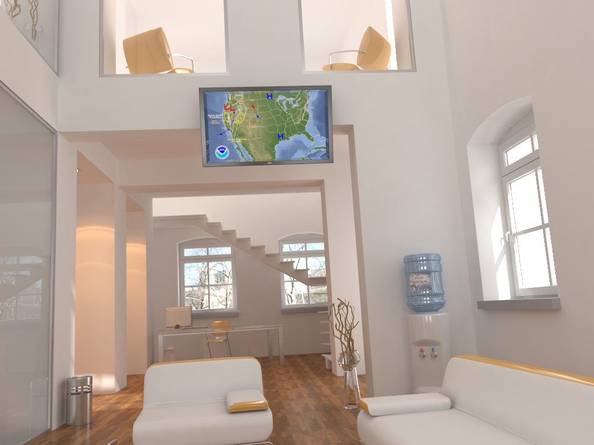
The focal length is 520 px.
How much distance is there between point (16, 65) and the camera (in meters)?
4.54

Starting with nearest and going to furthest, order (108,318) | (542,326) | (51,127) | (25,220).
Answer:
1. (542,326)
2. (25,220)
3. (51,127)
4. (108,318)

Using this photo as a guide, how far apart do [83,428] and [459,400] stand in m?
3.63

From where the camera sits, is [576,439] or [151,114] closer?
[576,439]

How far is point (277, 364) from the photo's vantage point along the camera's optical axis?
972cm

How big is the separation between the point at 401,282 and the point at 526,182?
167 cm

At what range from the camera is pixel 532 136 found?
4818 millimetres

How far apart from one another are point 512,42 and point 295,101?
214 cm

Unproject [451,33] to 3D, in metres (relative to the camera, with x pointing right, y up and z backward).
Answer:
(1.71, 2.09, -5.75)

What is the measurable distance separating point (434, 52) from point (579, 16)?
8.18 feet

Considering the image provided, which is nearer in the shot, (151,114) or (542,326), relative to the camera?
(542,326)

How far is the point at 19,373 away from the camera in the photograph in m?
4.39

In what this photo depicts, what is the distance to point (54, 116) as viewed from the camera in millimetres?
5369

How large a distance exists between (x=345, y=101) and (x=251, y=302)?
6.82m

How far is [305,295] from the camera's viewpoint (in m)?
13.8

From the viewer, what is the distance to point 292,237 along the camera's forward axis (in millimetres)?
12307

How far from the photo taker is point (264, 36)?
583cm

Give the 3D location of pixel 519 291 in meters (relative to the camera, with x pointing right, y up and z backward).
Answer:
(2.20, -0.68, -5.14)

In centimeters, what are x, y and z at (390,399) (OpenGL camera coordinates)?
(59, -112, -330)

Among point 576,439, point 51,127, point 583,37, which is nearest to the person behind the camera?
point 576,439

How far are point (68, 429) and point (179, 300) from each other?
6.74 m

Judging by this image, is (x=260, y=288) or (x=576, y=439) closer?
(x=576, y=439)

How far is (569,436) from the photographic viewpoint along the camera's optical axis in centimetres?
216
